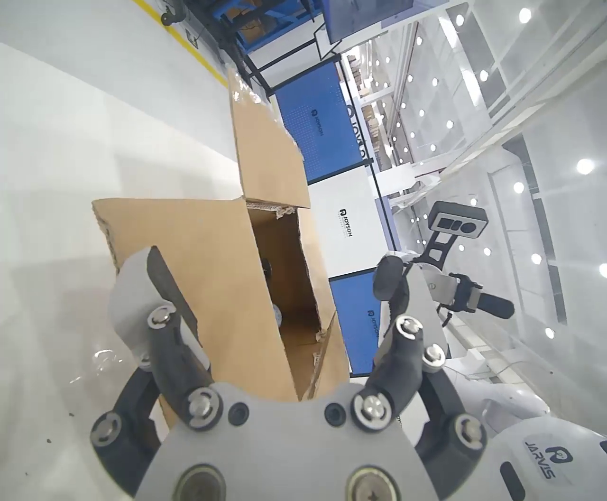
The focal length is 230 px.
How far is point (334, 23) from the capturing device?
1.850 m

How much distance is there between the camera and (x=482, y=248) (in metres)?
5.684

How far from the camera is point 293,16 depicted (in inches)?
85.90

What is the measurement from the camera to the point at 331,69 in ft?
9.735

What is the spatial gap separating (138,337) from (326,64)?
3.938 metres

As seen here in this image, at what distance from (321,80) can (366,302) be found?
3.139 metres

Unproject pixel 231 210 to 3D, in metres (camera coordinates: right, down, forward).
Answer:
(-0.048, -0.036, 0.186)

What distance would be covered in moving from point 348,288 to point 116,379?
3226mm

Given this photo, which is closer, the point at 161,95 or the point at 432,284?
the point at 432,284

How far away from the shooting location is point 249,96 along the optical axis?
22.6 centimetres

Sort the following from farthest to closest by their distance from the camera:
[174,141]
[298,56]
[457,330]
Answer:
1. [457,330]
2. [298,56]
3. [174,141]

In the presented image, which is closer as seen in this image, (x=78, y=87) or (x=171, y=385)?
(x=171, y=385)

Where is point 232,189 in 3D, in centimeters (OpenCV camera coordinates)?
(-13.3, -15.1, 51.8)

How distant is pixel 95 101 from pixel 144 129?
6.9cm

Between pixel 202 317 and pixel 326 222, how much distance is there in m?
3.181

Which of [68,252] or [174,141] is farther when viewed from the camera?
[174,141]

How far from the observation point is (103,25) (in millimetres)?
948

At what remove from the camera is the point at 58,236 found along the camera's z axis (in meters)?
0.196

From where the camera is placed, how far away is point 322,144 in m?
3.130

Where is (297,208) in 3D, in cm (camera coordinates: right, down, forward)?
(1.2, -7.8, 38.4)

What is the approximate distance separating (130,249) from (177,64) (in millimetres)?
1971

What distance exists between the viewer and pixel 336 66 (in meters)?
2.949

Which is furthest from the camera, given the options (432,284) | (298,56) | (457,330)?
(457,330)
